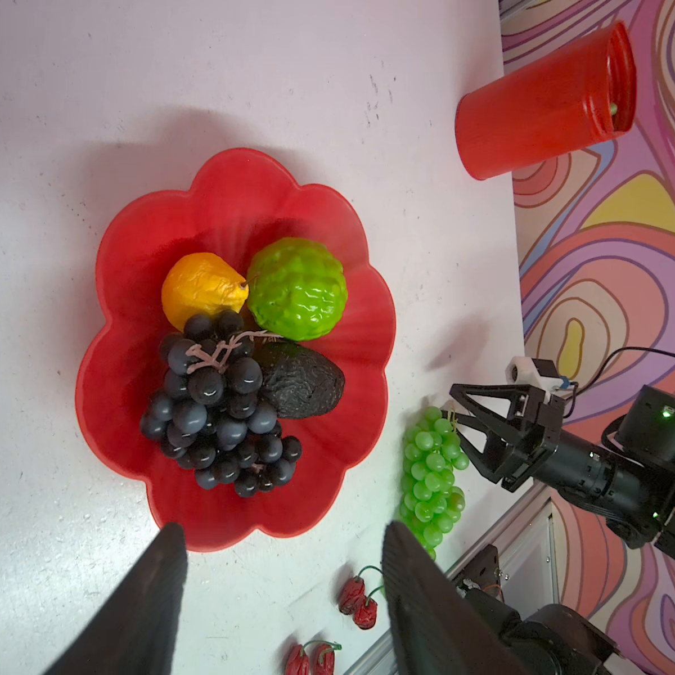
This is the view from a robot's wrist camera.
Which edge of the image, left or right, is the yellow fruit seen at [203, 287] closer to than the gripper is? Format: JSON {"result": "left"}
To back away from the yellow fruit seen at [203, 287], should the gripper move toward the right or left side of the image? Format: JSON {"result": "right"}
